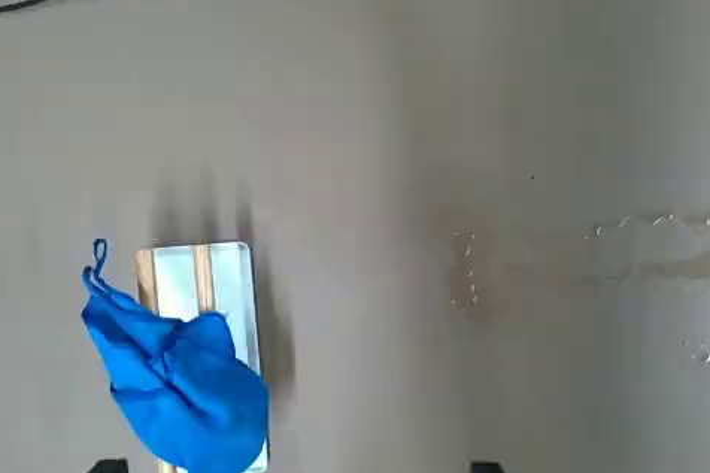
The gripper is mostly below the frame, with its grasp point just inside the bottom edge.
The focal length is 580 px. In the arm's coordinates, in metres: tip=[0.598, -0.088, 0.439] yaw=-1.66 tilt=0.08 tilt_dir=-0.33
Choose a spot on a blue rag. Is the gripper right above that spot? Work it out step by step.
Blue rag: at (193, 400)
Going straight down, the gripper lands at: (325, 309)
Gap right in the image: about -0.100 m
Gap up in the image: about -0.054 m
Image right, in the arm's axes = (cos(yaw), sin(yaw)) = (cos(-1.66), sin(-1.66)) = (-0.089, -0.996)
Image up, in the arm's axes = (-sin(yaw), cos(yaw)) = (0.996, -0.089)
Move = gap right * image right + gap up * image up = -0.100 * (-0.089, -0.996) + (-0.054) * (0.996, -0.089) = (-0.045, 0.104) m
Goal = tip + move = (0.598, -0.088) + (-0.045, 0.104) = (0.553, 0.016) m
Distance to move = sqrt((-0.045)^2 + 0.104^2) = 0.113 m
Lined up (within 0.02 m)? 0.113 >= 0.02, so no
